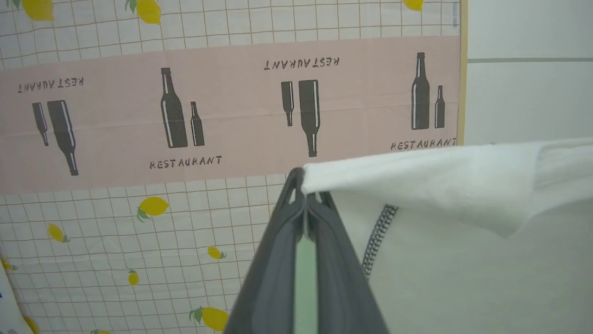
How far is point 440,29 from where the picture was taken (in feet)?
1.70

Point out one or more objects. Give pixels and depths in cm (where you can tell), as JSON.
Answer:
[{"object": "tablecloth", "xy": [139, 121], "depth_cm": 52.1}, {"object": "garment", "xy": [453, 186]}]

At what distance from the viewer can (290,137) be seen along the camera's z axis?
54.7 cm

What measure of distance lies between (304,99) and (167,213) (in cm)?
44.1

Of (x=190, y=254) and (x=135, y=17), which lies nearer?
(x=135, y=17)

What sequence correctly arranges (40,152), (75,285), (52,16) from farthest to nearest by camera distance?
1. (75,285)
2. (40,152)
3. (52,16)

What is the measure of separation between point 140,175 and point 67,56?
0.31 m

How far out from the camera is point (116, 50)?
48.9 centimetres

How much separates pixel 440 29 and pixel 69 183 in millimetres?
969

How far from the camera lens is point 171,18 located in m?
0.48

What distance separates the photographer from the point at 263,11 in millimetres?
493

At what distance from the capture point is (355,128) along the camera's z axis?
0.55 metres

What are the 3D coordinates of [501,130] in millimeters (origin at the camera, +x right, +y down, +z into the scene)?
(558, -76, 597)

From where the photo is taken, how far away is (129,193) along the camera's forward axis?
0.55m

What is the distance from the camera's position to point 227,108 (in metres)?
0.53

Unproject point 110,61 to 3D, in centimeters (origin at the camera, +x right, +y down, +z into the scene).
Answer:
(-41.0, -21.6, 49.2)

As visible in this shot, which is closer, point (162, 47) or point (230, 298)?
point (162, 47)

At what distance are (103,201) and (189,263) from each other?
0.27m
